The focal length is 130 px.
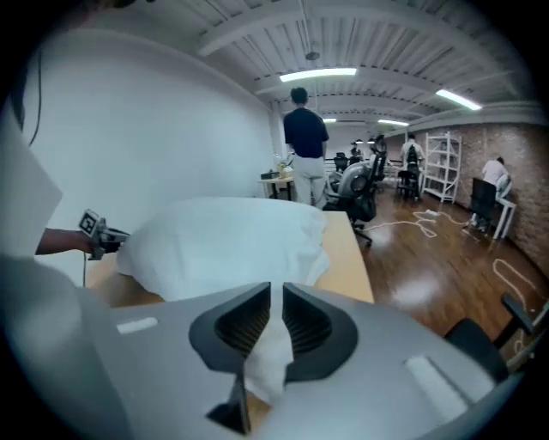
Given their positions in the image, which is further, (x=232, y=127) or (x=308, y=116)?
(x=232, y=127)

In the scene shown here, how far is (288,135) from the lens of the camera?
4.018ft

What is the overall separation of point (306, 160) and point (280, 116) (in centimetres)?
335.1

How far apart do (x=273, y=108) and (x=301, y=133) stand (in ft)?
10.48

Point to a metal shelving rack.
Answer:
(443, 168)

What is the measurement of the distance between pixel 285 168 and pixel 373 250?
4.950ft

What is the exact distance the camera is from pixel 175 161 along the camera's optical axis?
1.11 m

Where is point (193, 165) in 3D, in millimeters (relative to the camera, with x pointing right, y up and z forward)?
(-1002, 658, 1337)

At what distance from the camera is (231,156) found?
1.99 meters

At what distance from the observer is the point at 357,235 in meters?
1.46

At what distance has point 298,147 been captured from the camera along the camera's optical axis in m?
1.26

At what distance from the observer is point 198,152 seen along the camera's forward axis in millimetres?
1371

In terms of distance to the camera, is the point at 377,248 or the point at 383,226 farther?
the point at 383,226

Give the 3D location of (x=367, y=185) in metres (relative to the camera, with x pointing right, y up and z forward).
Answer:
(0.856, 0.324, 1.038)

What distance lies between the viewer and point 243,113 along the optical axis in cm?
206.9

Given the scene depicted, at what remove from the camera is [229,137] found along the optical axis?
6.079ft

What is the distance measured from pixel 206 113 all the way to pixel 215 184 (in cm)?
101.9

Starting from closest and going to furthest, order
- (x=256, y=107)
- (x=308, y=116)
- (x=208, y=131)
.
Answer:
1. (x=308, y=116)
2. (x=208, y=131)
3. (x=256, y=107)
